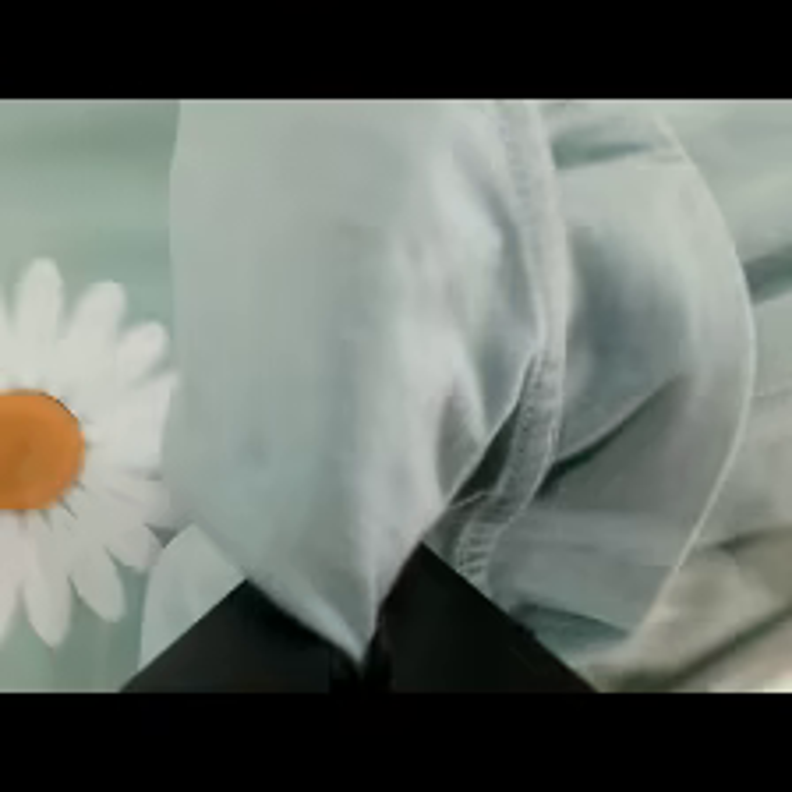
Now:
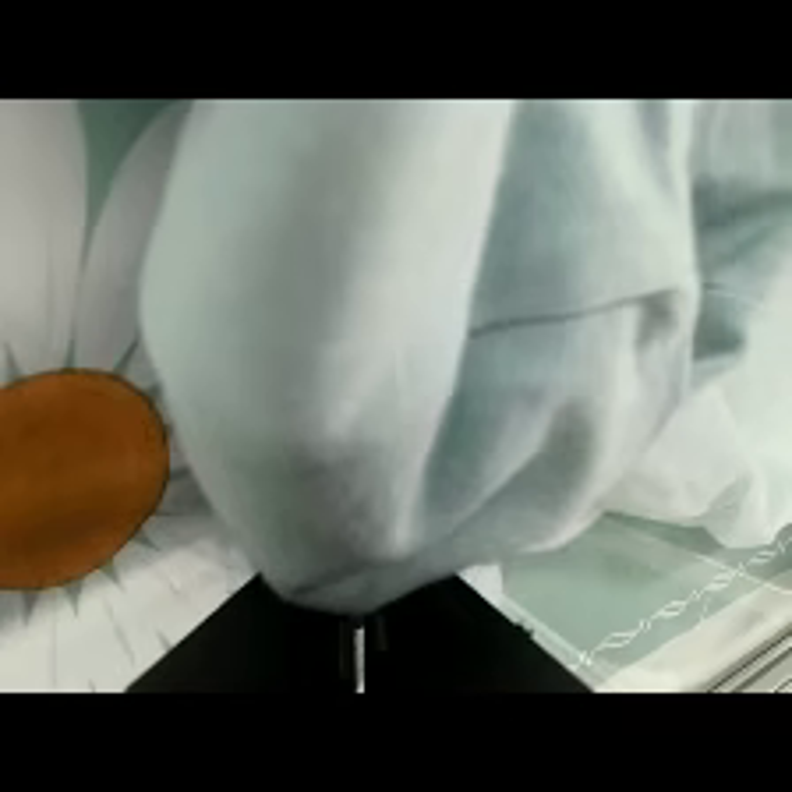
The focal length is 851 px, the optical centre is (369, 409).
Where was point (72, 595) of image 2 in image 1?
[35, 514]
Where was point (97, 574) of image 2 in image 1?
[46, 501]
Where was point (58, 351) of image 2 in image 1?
[2, 380]
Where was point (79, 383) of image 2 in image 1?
[15, 395]
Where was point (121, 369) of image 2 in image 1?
[36, 386]
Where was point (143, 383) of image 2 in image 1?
[48, 393]
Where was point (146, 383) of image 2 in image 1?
[50, 393]
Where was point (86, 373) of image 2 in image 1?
[18, 389]
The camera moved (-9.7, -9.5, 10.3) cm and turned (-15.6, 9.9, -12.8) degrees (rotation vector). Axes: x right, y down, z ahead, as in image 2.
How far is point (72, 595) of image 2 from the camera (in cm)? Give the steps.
Same point in image 1: (35, 514)
Lens distortion: small
With the camera's turn undone = (35, 514) rotated by (15.6, -9.9, 12.8) degrees = (-146, 178)
Parallax in y = 178 - 595 = -417 px
Pixels from centre = 178 - 409 = -231 px
Depth = (focal length × move down - pixels from centre × move ahead) / parallax = (851 × (-9.5) - (-231) × 10.3) / (-417) = (-8084.5 - (-2379.3)) / (-417) = -5705.2 / (-417) = 13.7 cm
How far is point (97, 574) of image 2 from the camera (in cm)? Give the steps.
Same point in image 1: (46, 501)
Lens distortion: small
With the camera's turn undone = (46, 501) rotated by (15.6, -9.9, 12.8) degrees = (-131, 166)
Parallax in y = 166 - 574 = -408 px
Pixels from centre = 166 - 409 = -243 px
Depth = (focal length × move down - pixels from centre × move ahead) / parallax = (851 × (-9.5) - (-243) × 10.3) / (-408) = (-8084.5 - (-2502.9)) / (-408) = -5581.6 / (-408) = 13.7 cm
